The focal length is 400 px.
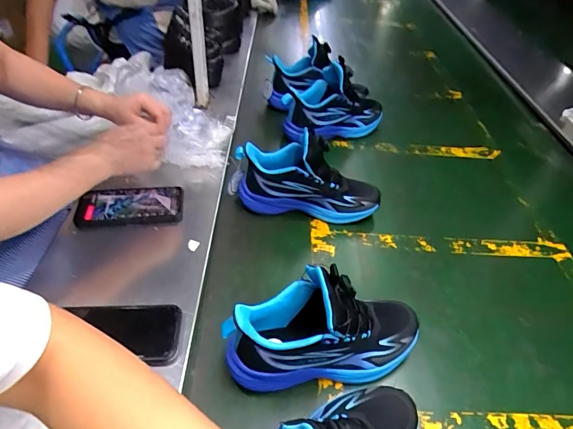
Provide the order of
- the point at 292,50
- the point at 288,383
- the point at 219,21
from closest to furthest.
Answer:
the point at 288,383 → the point at 219,21 → the point at 292,50

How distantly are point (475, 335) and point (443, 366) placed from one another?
0.244ft

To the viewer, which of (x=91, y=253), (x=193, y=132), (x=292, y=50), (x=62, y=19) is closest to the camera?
(x=91, y=253)

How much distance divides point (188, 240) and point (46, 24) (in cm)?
83.1

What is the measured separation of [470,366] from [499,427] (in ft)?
0.256

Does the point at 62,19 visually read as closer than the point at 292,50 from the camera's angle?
Yes

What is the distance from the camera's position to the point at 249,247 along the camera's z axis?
643mm

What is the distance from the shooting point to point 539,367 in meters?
0.515

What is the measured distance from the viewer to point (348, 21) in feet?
4.569

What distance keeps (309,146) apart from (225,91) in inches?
17.33

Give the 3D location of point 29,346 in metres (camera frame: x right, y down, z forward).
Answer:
(-0.158, 0.081, 0.246)

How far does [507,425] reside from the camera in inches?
17.95

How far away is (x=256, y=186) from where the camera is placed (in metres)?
0.670

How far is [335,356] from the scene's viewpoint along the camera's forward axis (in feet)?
1.471

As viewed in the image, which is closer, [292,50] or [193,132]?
[193,132]

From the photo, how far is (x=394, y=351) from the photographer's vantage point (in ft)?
1.575

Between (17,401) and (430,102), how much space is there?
3.591 ft

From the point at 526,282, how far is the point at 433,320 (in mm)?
181

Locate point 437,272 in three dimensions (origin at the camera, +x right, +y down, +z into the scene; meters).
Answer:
(0.241, 0.093, 0.626)

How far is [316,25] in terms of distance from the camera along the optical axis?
1575 mm

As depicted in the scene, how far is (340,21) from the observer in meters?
1.454

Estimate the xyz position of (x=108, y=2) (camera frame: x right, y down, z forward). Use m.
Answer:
(-0.497, -0.595, 1.142)
